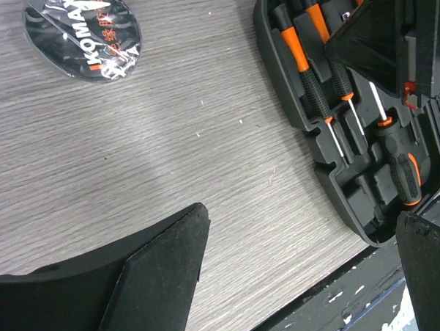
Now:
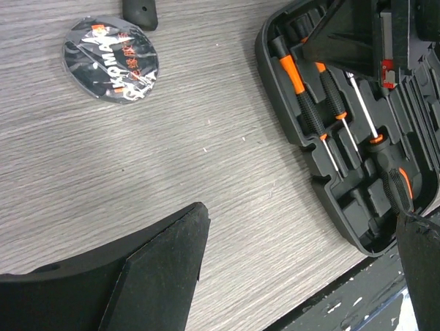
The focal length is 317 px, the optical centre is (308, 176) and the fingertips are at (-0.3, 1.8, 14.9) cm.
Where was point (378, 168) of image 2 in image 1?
[385, 153]
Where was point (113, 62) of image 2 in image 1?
[86, 33]
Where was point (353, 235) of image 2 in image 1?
[358, 224]
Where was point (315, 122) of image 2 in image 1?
[320, 103]
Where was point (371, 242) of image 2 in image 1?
[376, 230]
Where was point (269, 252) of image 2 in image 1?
[268, 242]
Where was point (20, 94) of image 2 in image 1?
out of view
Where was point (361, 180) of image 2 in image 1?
[367, 166]
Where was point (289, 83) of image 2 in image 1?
[292, 59]
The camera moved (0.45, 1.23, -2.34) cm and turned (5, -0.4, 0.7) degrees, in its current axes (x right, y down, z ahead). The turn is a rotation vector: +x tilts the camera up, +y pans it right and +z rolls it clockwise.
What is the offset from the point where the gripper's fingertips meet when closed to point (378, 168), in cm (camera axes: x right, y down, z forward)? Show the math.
Match in image 1: (385, 153)
Lens distortion: small
With the camera's turn undone = (385, 153) rotated by (-5, 0.4, -0.7) degrees = (387, 180)
Parallax in y = 180 - 168 = 12 px
Pixels from centre = 180 - 176 = 4 px
Depth = (focal length * move down - pixels from centre * move ahead) / parallax = (317 * 1.23 - 4 * (-2.34)) / 12 = (389.91 - (-9.36)) / 12 = 399.27 / 12 = 33.3 cm
Right of the camera = (x - centre x) * depth / focal length = (378 - 308) * 33.3 / 317 = 7.4 cm
Down from the camera = (y - centre y) * depth / focal length = (168 - 176) * 33.3 / 317 = -0.8 cm
From the fingertips = (right, down, depth) - fingertips = (7.4, -0.8, 33.3) - (-0.3, 1.8, 14.9) = (7.7, -2.6, 18.4) cm
Between the fingers? no
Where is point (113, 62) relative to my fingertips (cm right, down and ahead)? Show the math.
Match in image 1: (86, 33)
Lens distortion: small
With the camera's turn undone = (86, 33) rotated by (-5, 0.4, -0.7) degrees = (95, 68)
Parallax in x = 95 - 113 = -18 px
Pixels from centre = 95 - 308 = -213 px
Depth = (focal length * move right - pixels from centre * move ahead) / parallax = (317 * 0.45 - (-213) * (-2.34)) / (-18) = (142.65 - 498.42) / (-18) = -355.77 / (-18) = 19.8 cm
Right of the camera = (x - centre x) * depth / focal length = (113 - 308) * 19.8 / 317 = -12.2 cm
Down from the camera = (y - centre y) * depth / focal length = (62 - 176) * 19.8 / 317 = -7.1 cm
From the fingertips = (right, down, depth) - fingertips = (-12.2, -7.1, 19.8) - (-0.3, 1.8, 14.9) = (-11.9, -8.9, 4.9) cm
Between the fingers? no
